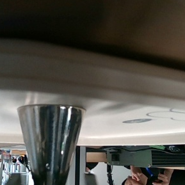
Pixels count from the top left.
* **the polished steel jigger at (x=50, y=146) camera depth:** 11.7 centimetres
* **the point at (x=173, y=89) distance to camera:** 7.1 centimetres
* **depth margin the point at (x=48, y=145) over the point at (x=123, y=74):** 5.4 centimetres
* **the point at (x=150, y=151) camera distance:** 45.5 centimetres
